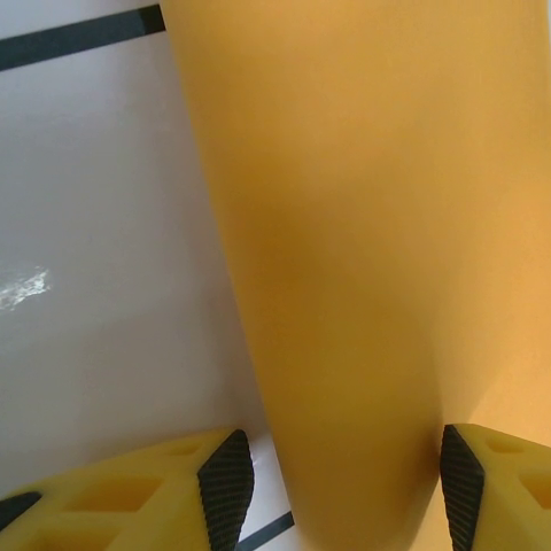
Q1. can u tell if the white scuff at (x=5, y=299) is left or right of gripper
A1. left

